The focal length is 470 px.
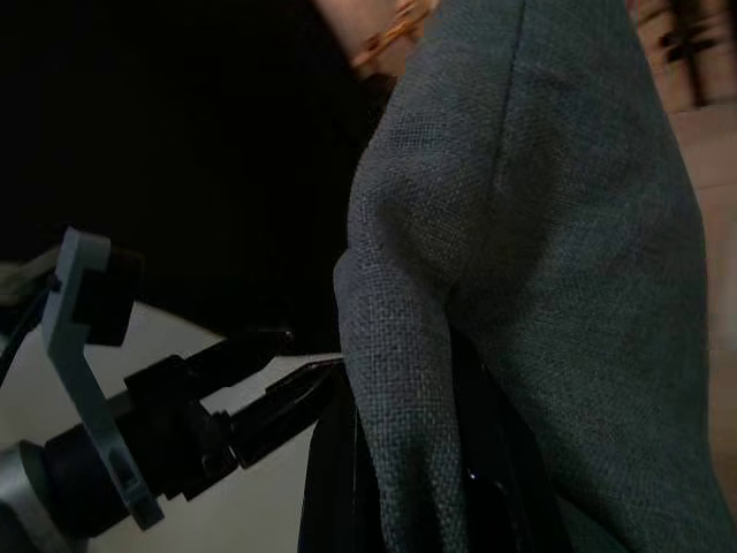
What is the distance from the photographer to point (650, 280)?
0.103 meters

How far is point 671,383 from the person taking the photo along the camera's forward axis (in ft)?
0.328

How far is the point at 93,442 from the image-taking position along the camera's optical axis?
0.180 meters

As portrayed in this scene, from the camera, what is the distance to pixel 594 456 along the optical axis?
8.8 centimetres

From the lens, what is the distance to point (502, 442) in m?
0.065

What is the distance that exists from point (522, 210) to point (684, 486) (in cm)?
6.1

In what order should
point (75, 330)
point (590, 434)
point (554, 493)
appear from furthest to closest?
point (75, 330) > point (590, 434) > point (554, 493)

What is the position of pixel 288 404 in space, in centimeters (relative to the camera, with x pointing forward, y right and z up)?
(20.3, -3.4, -6.0)

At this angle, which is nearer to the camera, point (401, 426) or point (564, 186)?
point (401, 426)

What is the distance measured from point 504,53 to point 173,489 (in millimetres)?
201

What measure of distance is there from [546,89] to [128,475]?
7.77 inches

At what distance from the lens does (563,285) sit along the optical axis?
0.327ft

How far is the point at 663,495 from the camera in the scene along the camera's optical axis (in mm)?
85

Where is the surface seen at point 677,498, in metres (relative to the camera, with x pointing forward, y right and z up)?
(0.085, 0.057, -0.043)

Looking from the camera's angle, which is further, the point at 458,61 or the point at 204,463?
the point at 204,463

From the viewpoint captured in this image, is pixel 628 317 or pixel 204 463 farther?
pixel 204 463

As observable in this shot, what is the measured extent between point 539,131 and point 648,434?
0.065m

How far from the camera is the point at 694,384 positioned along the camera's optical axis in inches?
4.12

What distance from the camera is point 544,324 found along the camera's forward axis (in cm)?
9.9

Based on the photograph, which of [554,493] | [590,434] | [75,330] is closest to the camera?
[554,493]

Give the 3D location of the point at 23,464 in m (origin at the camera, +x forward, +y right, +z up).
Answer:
(0.175, -0.129, -0.075)

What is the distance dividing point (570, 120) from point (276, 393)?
161mm

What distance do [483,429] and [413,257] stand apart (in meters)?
0.034
